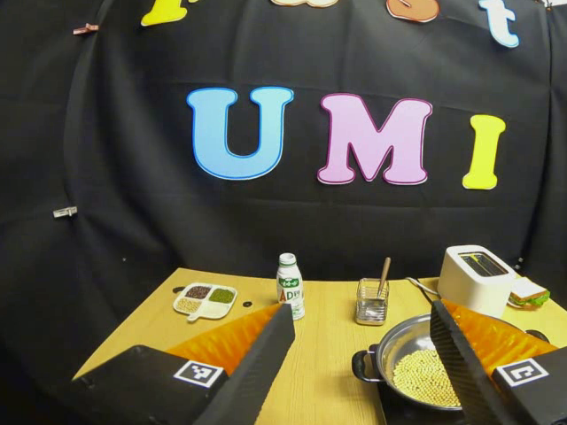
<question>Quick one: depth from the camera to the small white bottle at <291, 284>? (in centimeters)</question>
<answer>Roughly 63.6 cm.</answer>
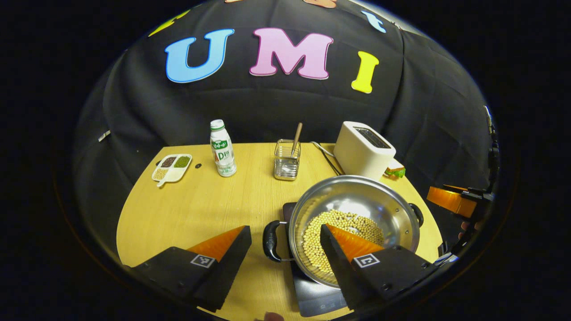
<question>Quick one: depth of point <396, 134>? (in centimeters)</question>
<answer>Roughly 73.5 cm.</answer>
